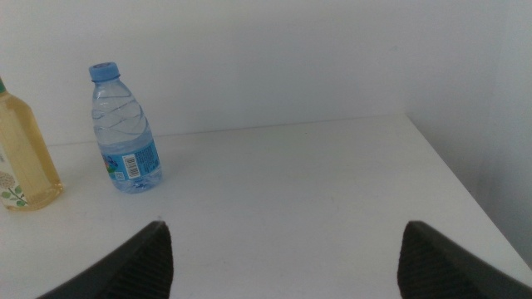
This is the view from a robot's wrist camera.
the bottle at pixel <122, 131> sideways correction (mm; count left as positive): 183
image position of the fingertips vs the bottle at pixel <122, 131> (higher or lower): lower
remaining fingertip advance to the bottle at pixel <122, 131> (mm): 338
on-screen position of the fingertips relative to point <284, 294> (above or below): above
